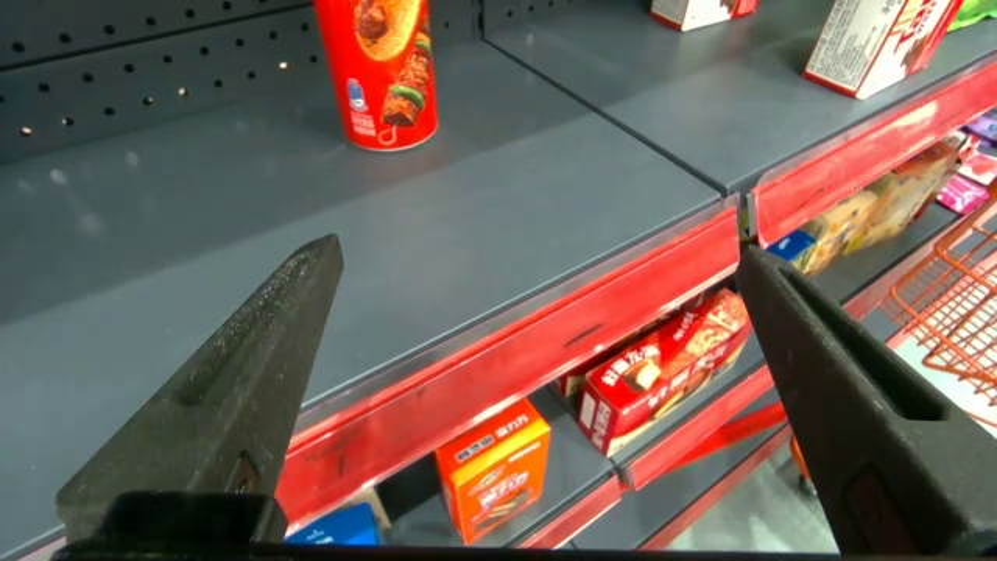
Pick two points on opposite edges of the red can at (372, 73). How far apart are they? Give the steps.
Real size ≈ 6.3 cm
Endpoints: (331, 77), (432, 69)
Size in pixels = √((432 − 331)² + (77 − 69)²) = 101 px
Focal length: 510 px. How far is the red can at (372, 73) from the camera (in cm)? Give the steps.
Distance = focal length × real size ÷ size in pixels = 510 × 6.3 ÷ 101 = 31.8 cm
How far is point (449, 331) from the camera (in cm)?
24.7
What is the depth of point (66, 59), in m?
0.329
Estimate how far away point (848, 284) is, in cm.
83.1
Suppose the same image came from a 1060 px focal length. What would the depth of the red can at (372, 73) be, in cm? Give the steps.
Distance = focal length × real size ÷ size in pixels = 1060 × 6.3 ÷ 101 = 66.1 cm
